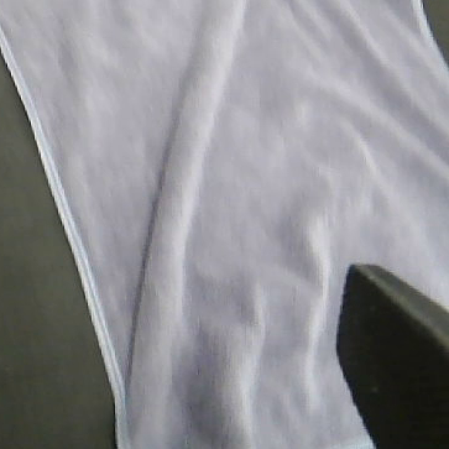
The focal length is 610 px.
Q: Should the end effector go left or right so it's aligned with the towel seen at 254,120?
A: right
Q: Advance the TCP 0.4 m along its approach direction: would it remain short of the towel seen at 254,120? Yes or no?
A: no
